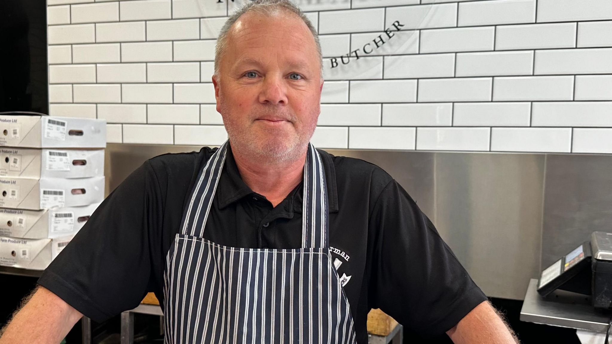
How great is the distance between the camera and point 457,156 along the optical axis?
6.42 feet

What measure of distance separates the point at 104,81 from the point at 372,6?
4.62ft

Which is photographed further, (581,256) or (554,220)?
(554,220)

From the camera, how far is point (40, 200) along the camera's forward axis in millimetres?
2002

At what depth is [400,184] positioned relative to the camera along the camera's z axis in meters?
2.04

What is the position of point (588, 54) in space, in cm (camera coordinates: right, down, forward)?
(107, -45, 181)

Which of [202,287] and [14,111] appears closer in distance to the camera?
[202,287]

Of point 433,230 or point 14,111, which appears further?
point 14,111

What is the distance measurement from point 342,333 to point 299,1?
5.02 ft

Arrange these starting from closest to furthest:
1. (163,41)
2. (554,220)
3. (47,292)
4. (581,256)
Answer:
(47,292), (581,256), (554,220), (163,41)

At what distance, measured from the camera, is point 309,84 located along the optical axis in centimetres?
125

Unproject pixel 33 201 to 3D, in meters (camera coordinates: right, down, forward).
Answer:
(-1.15, 0.12, 2.01)

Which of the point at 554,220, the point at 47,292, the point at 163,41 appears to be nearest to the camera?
the point at 47,292

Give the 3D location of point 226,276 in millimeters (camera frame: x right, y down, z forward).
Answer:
(-191, 250, 1138)

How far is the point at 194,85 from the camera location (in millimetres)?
2326

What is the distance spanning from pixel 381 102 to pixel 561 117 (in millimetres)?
704

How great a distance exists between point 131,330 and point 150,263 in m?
0.74

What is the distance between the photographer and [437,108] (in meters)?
1.99

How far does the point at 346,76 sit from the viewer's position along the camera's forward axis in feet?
6.93

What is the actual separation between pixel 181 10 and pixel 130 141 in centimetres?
70

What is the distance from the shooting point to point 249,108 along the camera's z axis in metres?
1.20

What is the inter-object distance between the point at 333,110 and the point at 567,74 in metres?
0.94

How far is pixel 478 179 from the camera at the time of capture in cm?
194
